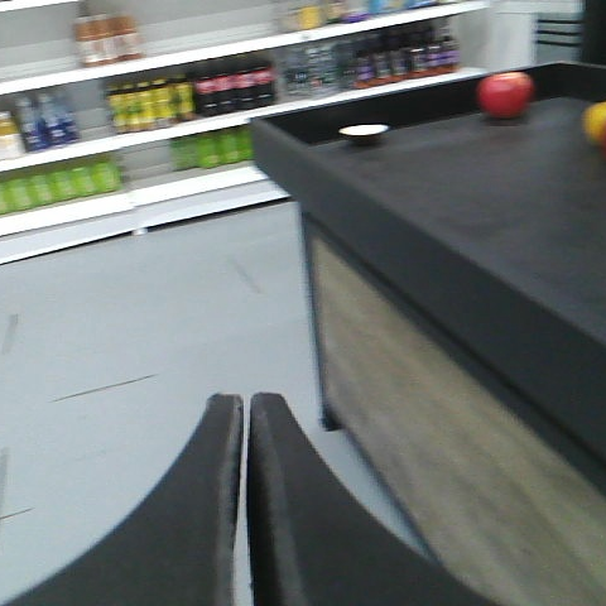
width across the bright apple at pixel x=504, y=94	4.2 in
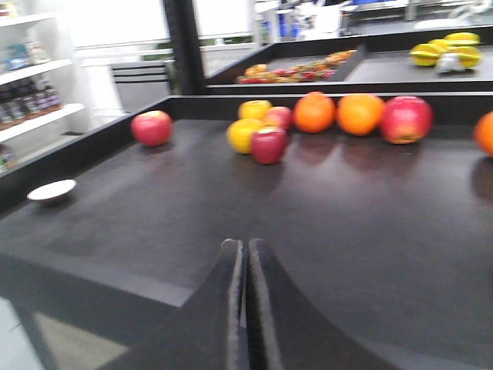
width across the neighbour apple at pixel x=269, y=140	2.9 in
